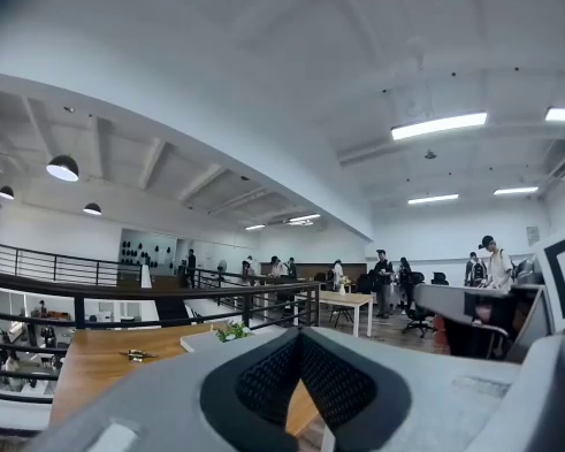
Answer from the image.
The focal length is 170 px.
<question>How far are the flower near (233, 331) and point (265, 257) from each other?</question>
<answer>They're about 6.84 m apart.</answer>
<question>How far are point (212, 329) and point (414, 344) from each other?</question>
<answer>They're about 3.13 m apart.</answer>
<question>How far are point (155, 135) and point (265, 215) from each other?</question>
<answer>They're about 5.81 m apart.</answer>
